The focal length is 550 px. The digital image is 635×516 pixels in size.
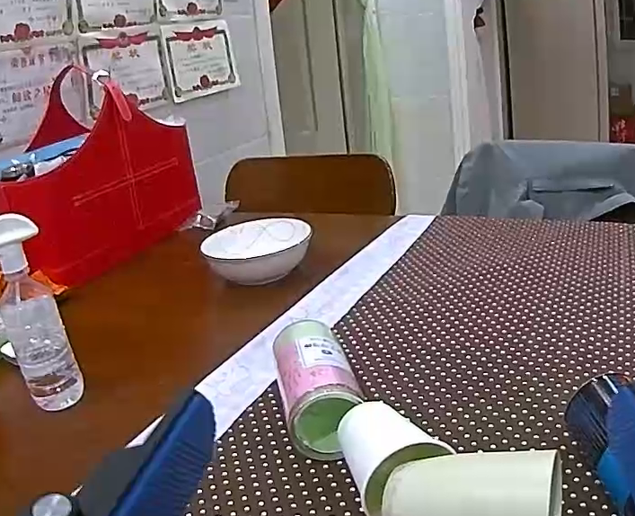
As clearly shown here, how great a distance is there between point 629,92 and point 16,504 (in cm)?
523.6

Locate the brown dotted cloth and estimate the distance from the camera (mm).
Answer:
(495,309), 631 mm

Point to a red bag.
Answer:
(104, 183)

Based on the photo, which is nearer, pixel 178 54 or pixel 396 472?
pixel 396 472

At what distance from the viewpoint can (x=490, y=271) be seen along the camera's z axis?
0.724 metres

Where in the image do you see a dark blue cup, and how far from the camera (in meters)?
[594, 408], 0.372 meters

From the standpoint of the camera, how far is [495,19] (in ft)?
10.821

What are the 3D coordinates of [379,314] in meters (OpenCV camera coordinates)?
(0.074, 0.068, 0.665)

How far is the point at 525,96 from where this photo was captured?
368.1cm

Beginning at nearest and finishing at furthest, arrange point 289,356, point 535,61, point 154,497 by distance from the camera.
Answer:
point 154,497
point 289,356
point 535,61

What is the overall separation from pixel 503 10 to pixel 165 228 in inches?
134.60

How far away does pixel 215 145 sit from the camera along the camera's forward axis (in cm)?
154.6

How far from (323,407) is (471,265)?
0.407m

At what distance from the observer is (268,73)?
173.9 centimetres

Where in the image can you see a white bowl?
(257, 246)

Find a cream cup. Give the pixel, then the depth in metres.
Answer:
(481, 507), 0.277 metres

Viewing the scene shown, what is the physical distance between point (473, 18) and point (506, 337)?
245.3 cm

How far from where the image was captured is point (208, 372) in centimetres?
60.2

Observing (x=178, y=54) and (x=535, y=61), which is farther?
(x=535, y=61)

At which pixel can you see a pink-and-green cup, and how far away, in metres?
(315,386), 0.435 metres

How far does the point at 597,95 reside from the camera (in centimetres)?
341.7

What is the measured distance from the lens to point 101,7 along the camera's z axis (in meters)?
1.112

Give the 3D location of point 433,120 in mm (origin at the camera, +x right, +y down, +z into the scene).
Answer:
(537, -648, 2512)
